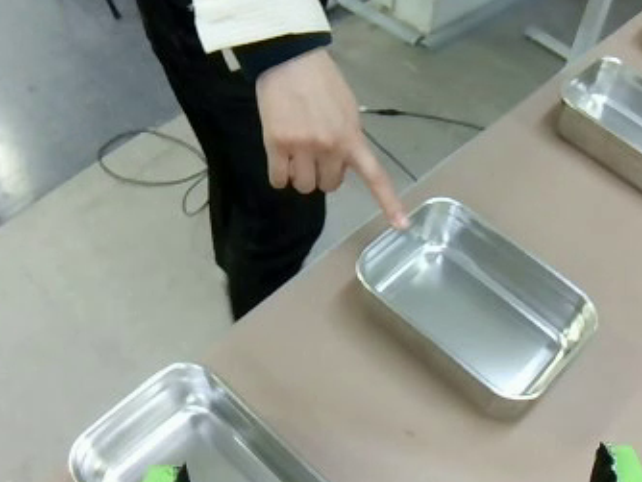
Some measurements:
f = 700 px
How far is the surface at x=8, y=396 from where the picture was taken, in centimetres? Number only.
149.4
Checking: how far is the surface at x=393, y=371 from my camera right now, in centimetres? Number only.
56.1
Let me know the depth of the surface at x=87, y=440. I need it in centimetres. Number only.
45.1
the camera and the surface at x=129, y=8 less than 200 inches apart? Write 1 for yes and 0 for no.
1
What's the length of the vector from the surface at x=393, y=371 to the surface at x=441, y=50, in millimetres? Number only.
1937
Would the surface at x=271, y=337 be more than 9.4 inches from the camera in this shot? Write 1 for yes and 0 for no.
1
